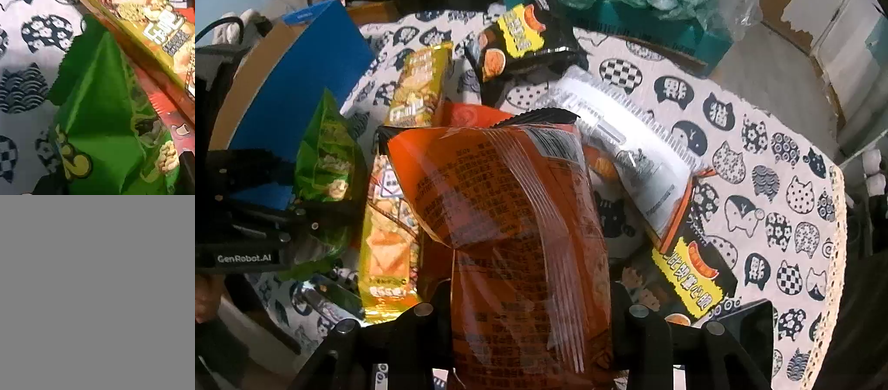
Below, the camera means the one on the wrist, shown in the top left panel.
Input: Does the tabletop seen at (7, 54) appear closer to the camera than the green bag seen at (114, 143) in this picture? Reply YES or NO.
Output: NO
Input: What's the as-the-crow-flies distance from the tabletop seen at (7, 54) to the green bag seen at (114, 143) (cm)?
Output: Somewhere around 11.9 cm.
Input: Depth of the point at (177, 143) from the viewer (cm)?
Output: I'd say 13.9 cm.
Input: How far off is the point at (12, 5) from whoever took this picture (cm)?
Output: Somewhere near 17.3 cm.
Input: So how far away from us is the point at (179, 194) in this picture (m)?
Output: That's 0.092 m.
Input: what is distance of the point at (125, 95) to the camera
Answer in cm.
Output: The camera is 8.2 cm from the point at (125, 95).
